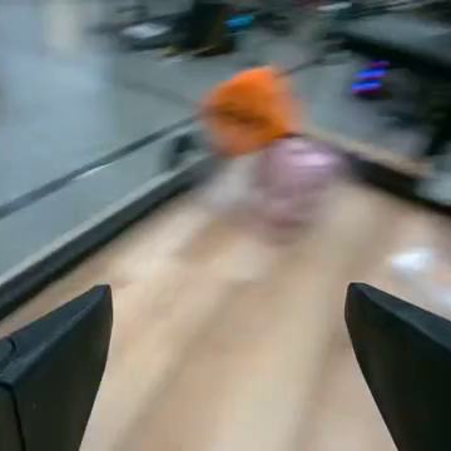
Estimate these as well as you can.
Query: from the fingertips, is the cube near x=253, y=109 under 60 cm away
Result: yes
